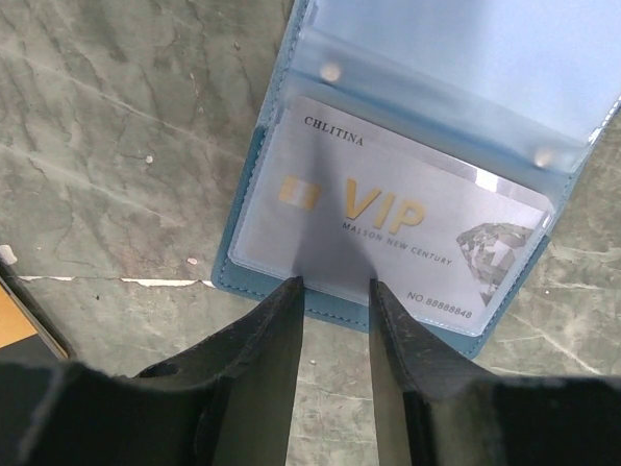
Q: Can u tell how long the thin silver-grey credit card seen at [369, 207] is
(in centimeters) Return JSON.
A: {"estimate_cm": 9.1}
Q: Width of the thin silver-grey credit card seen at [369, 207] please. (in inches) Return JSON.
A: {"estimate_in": 2.2}
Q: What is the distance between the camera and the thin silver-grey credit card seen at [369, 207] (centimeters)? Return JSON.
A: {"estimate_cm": 14.1}
